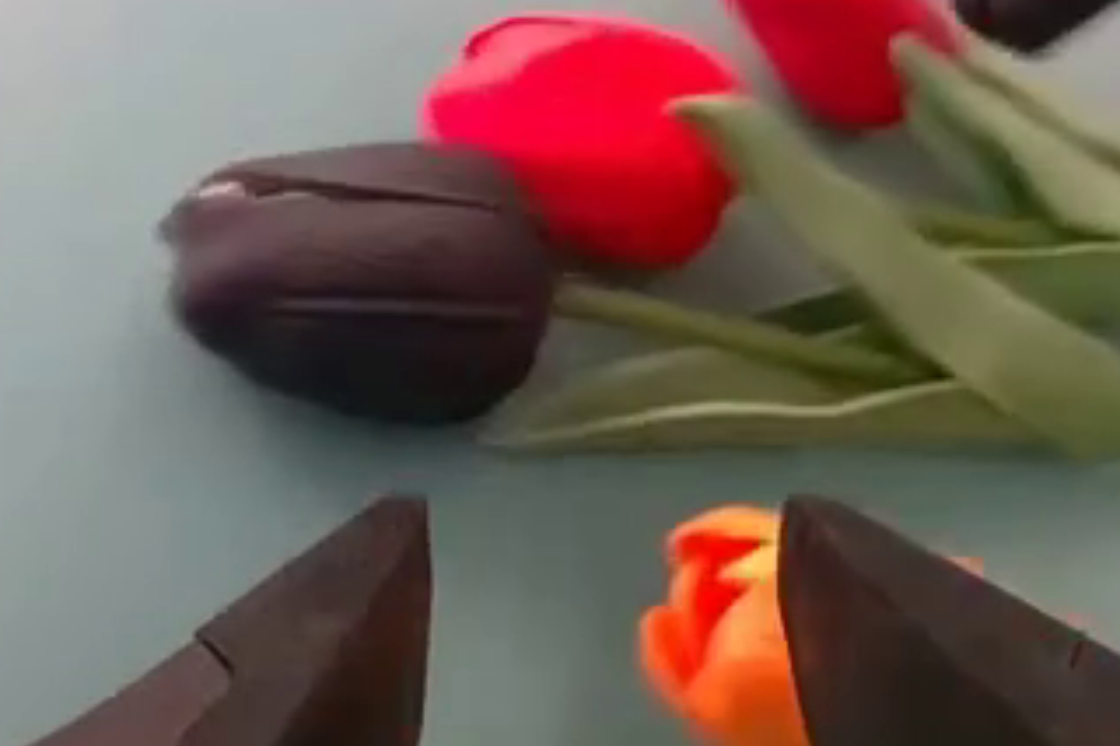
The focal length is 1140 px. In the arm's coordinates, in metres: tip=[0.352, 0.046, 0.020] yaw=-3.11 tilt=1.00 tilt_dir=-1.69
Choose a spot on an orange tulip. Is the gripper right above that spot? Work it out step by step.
Orange tulip: at (736, 663)
Going straight down, the gripper lands at: (539, 672)
Offset right in the picture ≈ 0.014 m
Offset up in the picture ≈ -0.007 m
Picture right, in the arm's axes = (cos(yaw), sin(yaw)) = (cos(-3.11), sin(-3.11)) = (-1.000, -0.032)
Picture up, in the arm's axes = (-sin(yaw), cos(yaw)) = (0.032, -1.000)
Move = offset right · picture right + offset up · picture up = 0.014 · (-1.000, -0.032) + (-0.007) · (0.032, -1.000) = (-0.014, 0.007) m
Goal = tip + move = (0.352, 0.046) + (-0.014, 0.007) = (0.338, 0.053) m
Length of the move = √((-0.014)² + 0.007²) = 0.016 m
Lined up (within 0.02 m)? 0.016 < 0.02, so yes
